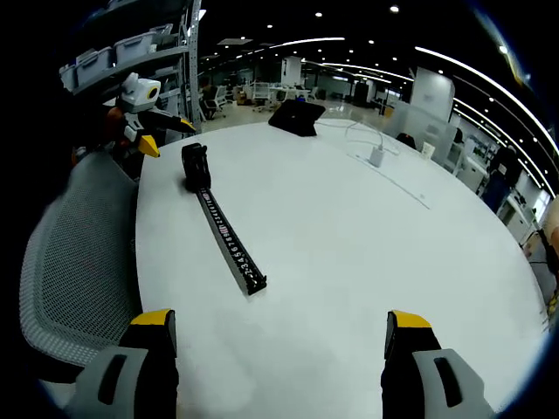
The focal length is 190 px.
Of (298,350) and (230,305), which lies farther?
(230,305)

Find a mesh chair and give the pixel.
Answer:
(69, 262)

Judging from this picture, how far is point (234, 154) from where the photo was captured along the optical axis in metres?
0.447

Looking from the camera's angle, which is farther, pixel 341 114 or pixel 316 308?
pixel 341 114

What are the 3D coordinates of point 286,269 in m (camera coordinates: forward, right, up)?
(0.224, 0.006, -0.059)

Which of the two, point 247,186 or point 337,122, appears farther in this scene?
point 337,122

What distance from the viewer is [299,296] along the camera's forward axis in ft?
0.653

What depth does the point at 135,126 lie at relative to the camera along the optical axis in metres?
0.218

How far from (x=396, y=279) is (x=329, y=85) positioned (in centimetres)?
613.4

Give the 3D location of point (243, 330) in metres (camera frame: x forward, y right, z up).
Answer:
(0.167, -0.039, -0.113)

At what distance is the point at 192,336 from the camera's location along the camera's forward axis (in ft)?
0.504

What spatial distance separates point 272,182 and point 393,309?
0.995 ft

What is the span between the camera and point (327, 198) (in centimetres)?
33.2

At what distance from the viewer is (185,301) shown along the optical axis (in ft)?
0.595

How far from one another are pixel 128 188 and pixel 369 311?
1.744ft

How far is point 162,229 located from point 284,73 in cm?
581.2

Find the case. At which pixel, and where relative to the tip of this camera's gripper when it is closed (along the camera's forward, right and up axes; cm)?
(193, 167), offset (18.7, -17.0, 16.6)

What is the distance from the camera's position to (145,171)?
0.401 m

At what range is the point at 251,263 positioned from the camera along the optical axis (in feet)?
0.710
